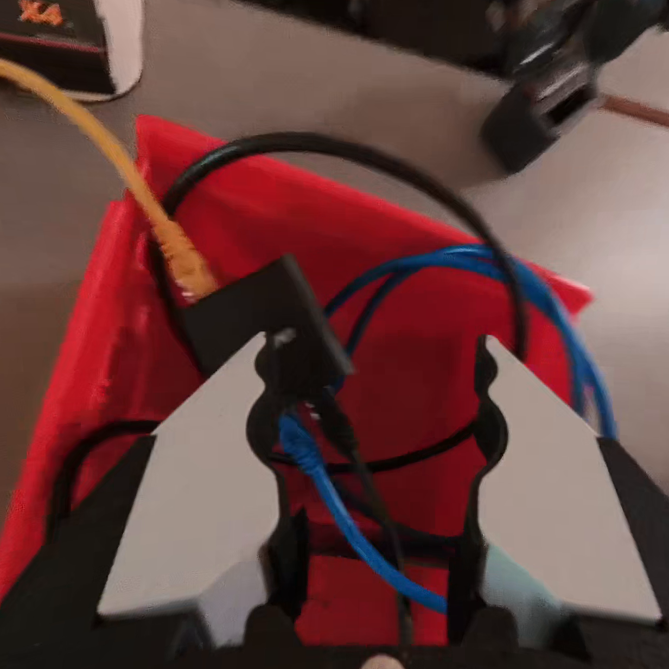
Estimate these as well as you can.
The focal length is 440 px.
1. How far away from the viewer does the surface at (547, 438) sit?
The distance from the camera to the surface at (547, 438) is 0.085 m.
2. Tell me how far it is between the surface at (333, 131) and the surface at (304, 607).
Measured point to point, the surface at (333, 131) and the surface at (304, 607) are 0.301 m apart.
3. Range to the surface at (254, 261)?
The depth of the surface at (254, 261) is 0.240 m.
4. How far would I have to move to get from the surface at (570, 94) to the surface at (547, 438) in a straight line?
Straight-line distance, the surface at (570, 94) to the surface at (547, 438): 0.329 m.
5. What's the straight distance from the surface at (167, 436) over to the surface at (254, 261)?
The surface at (254, 261) lies at a distance from the surface at (167, 436) of about 0.159 m.
